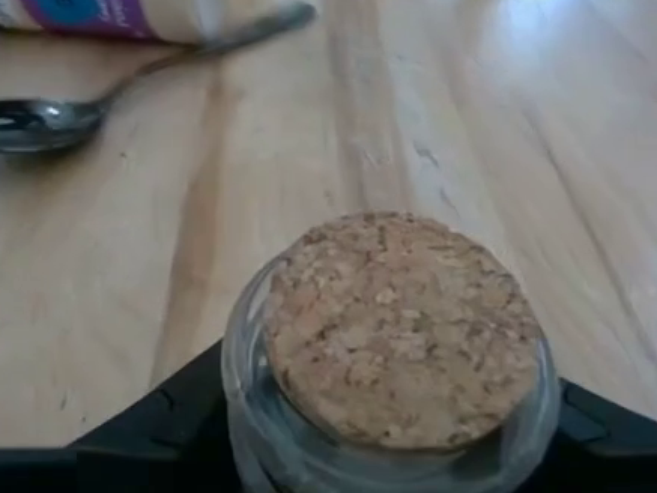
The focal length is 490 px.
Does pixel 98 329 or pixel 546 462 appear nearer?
pixel 546 462

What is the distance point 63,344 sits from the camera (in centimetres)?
12.2

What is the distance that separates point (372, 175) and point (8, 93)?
6.25 inches

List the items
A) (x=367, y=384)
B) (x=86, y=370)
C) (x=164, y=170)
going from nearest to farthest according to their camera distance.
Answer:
(x=367, y=384) → (x=86, y=370) → (x=164, y=170)

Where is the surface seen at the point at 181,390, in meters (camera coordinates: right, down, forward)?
(-0.023, 0.022, 0.073)

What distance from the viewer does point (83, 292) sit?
0.440ft

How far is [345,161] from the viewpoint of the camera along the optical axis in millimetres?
180

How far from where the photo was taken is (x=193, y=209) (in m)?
0.16

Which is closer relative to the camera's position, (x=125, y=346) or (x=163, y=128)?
(x=125, y=346)

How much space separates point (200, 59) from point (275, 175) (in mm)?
93

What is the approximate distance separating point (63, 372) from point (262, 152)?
101mm

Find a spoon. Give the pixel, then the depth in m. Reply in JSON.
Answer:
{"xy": [38, 116], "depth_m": 0.165}

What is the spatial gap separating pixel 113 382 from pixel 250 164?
0.09 m

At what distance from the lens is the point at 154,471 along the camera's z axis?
4.8cm

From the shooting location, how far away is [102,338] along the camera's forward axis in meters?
0.12

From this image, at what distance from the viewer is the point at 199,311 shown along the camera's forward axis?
0.434 ft

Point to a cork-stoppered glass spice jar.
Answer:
(391, 362)

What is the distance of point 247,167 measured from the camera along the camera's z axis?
0.17m

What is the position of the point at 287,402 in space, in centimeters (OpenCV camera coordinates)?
(-0.5, 2.0, 6.1)
